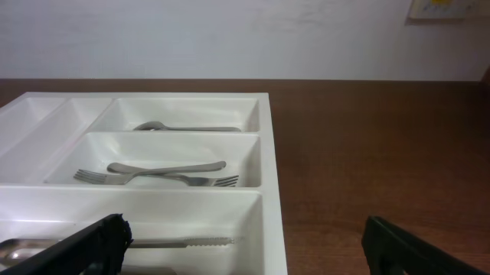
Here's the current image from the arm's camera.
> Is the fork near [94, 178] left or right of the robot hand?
left
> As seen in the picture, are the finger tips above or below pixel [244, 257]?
above
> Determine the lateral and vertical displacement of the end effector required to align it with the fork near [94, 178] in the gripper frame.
left by 19.9 centimeters, then down by 11.6 centimeters
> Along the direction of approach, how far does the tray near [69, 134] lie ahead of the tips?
29.4 centimeters
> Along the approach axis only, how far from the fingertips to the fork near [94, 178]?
20.3 centimeters
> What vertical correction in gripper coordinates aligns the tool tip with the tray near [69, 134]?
down by 9.2 centimeters
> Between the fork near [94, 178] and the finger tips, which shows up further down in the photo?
the finger tips
